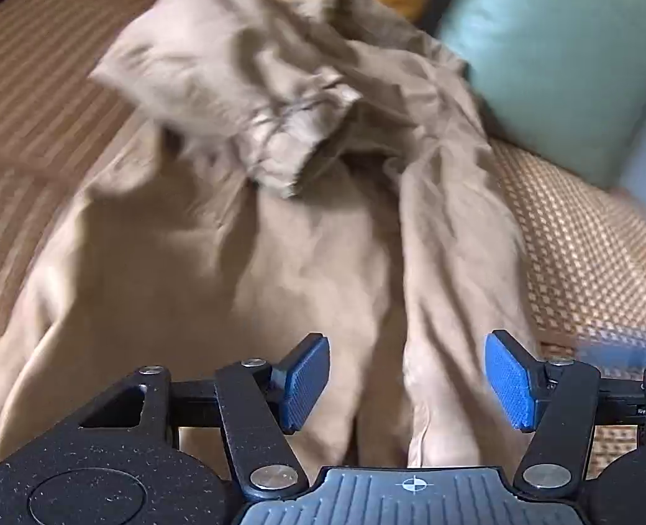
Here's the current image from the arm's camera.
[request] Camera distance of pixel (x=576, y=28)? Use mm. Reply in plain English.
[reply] Pixel (x=576, y=28) is at a depth of 516 millimeters.
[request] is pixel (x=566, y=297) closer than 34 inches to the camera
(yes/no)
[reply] Yes
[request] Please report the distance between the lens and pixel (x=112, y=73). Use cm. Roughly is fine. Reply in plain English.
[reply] The estimated depth of pixel (x=112, y=73) from the camera is 24 centimeters.
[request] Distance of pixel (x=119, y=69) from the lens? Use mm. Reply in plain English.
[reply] In camera coordinates, pixel (x=119, y=69) has a depth of 244 millimeters.
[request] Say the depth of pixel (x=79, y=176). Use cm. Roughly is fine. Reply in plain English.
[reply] Looking through the camera, pixel (x=79, y=176) is about 27 centimeters away.
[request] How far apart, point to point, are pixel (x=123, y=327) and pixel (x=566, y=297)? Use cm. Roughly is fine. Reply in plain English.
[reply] The real-world distance between pixel (x=123, y=327) and pixel (x=566, y=297) is approximately 40 centimeters.
